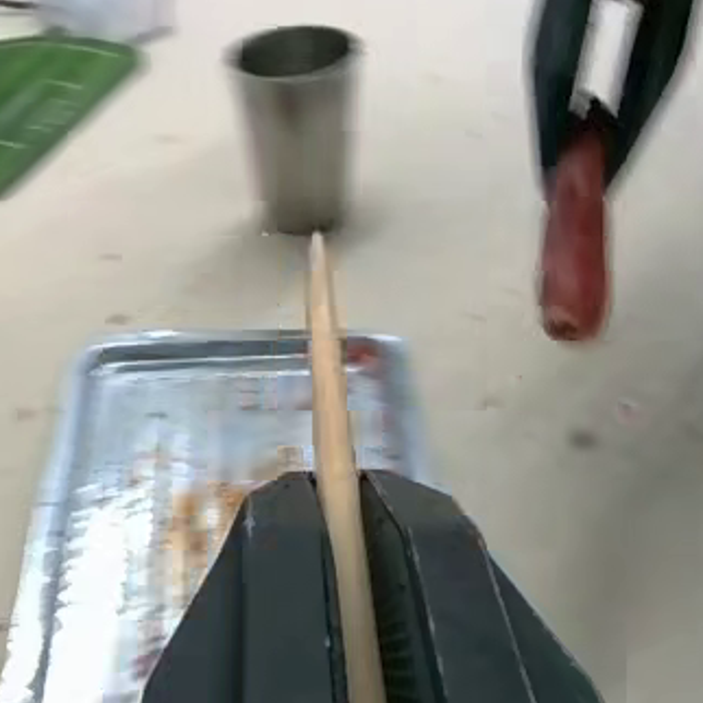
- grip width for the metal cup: 51 millimetres
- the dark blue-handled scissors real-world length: not in this picture
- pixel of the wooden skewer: (332, 448)
